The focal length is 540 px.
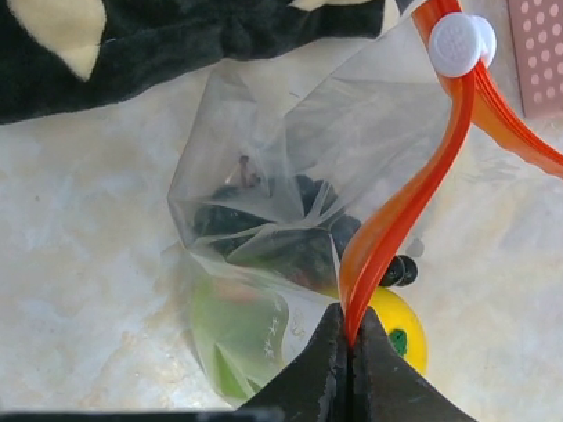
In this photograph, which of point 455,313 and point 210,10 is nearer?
point 210,10

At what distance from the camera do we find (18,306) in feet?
1.113

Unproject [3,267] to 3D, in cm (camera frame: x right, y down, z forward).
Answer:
(-16.3, 3.4, 33.9)

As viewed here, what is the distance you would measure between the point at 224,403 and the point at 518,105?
0.338 meters

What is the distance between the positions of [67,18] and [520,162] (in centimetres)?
35.7

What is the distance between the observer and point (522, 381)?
1.422 ft

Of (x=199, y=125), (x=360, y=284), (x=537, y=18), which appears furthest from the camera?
(x=537, y=18)

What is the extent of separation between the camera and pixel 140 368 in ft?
1.163

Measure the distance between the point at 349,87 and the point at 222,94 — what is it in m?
0.095

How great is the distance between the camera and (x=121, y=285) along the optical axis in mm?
356

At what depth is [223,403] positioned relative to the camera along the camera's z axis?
1.199ft

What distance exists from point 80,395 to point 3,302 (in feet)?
0.236

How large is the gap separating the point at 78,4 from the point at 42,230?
0.146 meters

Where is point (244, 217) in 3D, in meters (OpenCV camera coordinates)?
(-0.024, 0.005, 0.361)

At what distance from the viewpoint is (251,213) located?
0.363 m

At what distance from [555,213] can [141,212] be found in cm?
34.5

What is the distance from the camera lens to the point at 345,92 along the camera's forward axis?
407 mm

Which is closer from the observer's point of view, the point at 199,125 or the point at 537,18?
the point at 199,125

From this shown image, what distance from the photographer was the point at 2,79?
0.275 metres

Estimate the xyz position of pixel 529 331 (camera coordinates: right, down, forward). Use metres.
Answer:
(0.214, 0.104, 0.439)

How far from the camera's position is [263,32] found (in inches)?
12.86

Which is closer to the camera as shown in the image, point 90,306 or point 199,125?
point 90,306

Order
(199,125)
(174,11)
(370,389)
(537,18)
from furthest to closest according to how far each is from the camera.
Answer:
(537,18) > (199,125) > (174,11) > (370,389)
